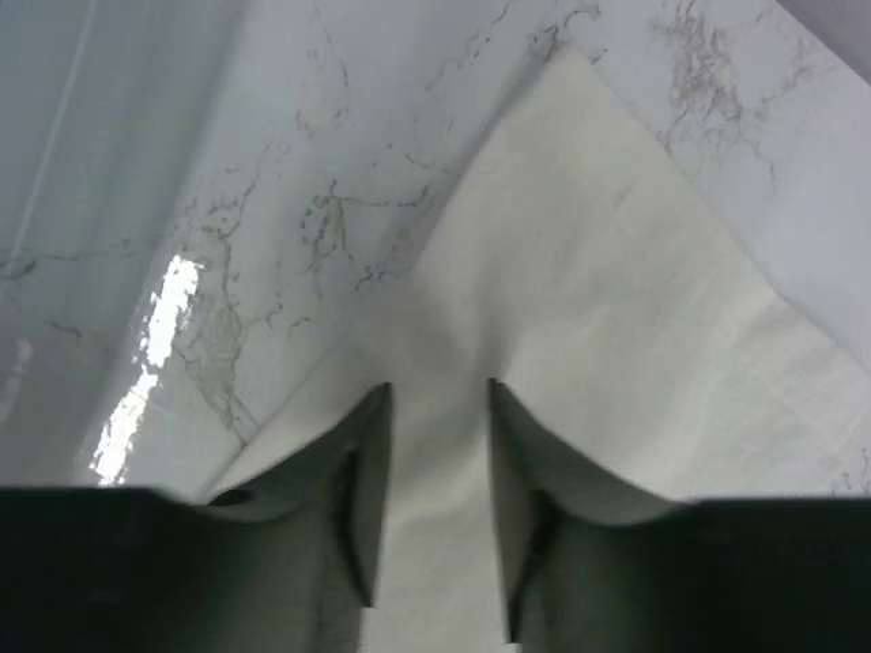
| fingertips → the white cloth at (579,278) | 5.6 centimeters. |
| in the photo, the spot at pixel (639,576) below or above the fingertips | Below. |
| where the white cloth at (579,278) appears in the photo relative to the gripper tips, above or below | Above. |
